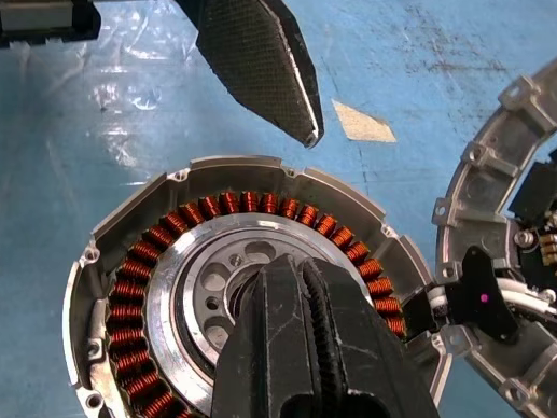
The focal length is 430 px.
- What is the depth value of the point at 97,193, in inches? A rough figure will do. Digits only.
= 6
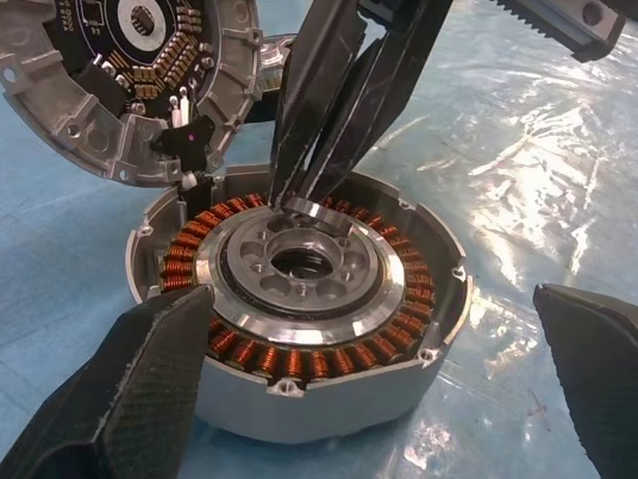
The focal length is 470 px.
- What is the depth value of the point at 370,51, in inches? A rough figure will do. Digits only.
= 5
